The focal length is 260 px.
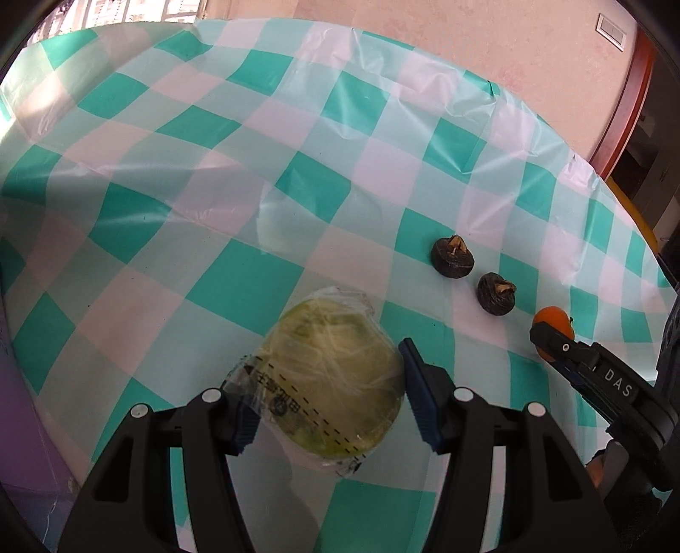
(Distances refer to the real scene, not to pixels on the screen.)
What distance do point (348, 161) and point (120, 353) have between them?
9.34 inches

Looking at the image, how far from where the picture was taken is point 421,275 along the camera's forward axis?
0.201 metres

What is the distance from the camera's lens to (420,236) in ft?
0.752

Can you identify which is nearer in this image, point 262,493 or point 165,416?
point 165,416

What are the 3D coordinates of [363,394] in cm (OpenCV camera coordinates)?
(0.8, 3.7, 7.9)

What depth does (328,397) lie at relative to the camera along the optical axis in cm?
7.4

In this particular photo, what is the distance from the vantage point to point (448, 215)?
0.793ft

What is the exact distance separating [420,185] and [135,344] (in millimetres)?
267

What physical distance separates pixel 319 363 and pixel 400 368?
3.5cm

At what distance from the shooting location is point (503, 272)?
9.02 inches

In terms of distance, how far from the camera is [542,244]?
228mm

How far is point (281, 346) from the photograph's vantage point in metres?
0.080

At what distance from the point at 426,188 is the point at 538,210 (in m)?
0.137

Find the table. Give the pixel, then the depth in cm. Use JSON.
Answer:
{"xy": [213, 170], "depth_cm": 15.7}

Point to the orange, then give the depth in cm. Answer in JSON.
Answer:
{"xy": [553, 319], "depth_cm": 15.1}

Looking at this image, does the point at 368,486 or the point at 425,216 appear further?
the point at 425,216

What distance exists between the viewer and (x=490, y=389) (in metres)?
0.147

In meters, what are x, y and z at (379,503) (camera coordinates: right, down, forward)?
(0.019, 0.108, 0.091)

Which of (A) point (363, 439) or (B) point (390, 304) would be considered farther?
(B) point (390, 304)
